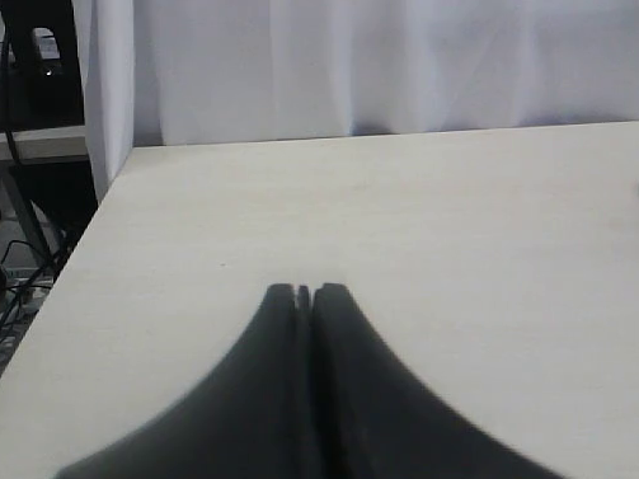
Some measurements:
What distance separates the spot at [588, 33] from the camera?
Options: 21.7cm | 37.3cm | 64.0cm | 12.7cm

64.0cm

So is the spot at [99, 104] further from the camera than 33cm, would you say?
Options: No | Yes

Yes

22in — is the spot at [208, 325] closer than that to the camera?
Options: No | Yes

Yes

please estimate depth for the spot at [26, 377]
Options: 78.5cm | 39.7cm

39.7cm

